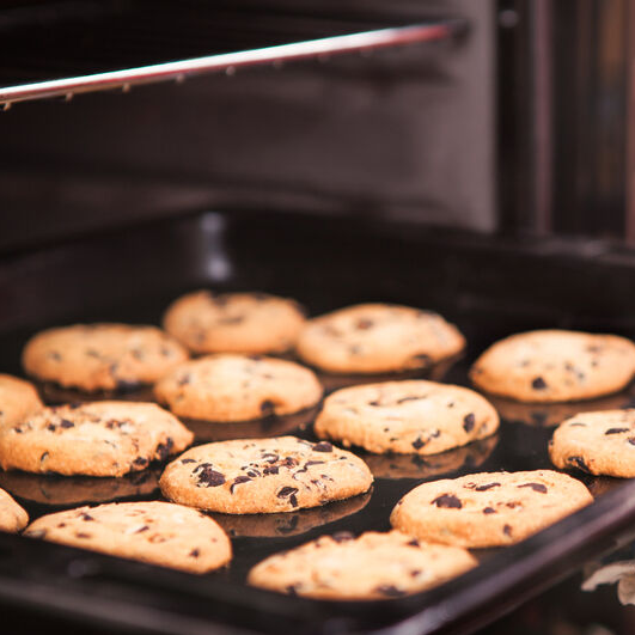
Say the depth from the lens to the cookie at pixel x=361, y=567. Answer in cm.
54.4 cm

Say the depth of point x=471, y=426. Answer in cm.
70.4 cm

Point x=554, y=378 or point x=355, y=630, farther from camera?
point x=554, y=378

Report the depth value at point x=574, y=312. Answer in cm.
81.1 cm

